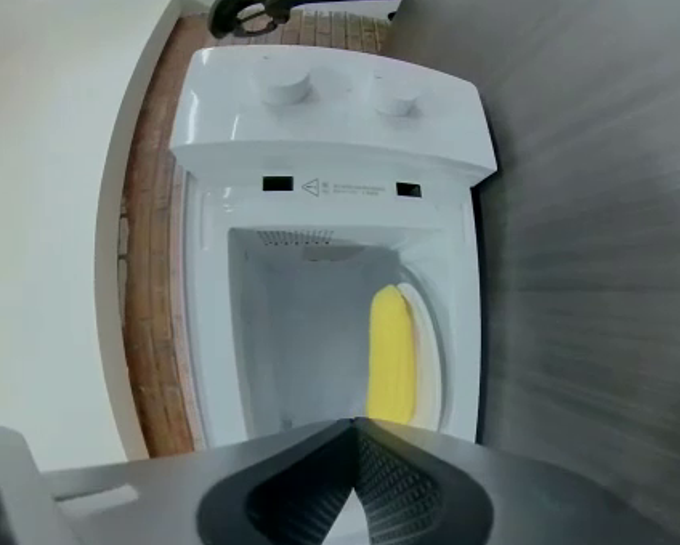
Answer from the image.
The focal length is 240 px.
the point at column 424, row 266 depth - 22.8 centimeters
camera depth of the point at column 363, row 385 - 40.5 centimeters
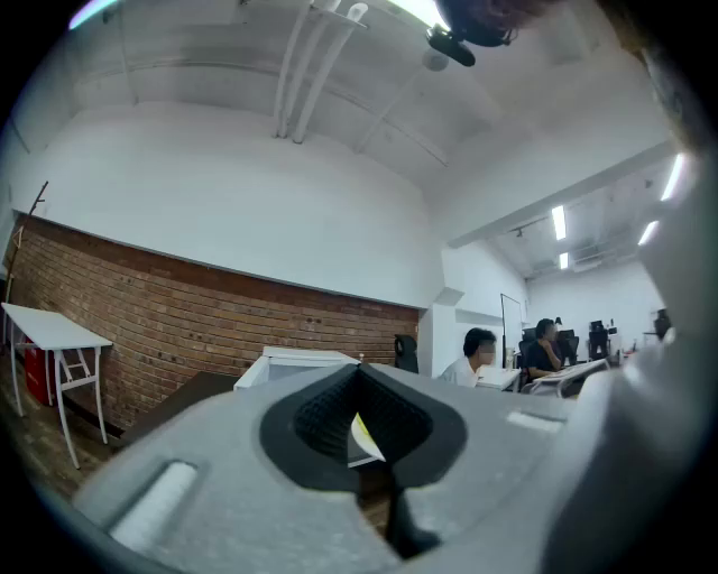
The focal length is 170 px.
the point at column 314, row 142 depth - 140.0 centimeters
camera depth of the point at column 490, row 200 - 128.2 centimeters
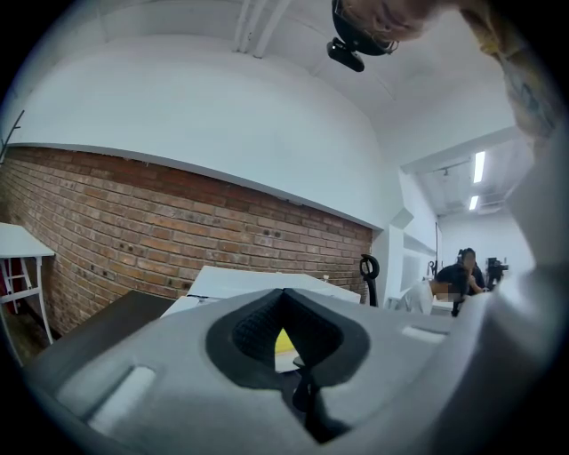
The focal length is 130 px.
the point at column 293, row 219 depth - 86.9 centimeters
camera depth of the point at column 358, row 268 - 111.9 centimeters
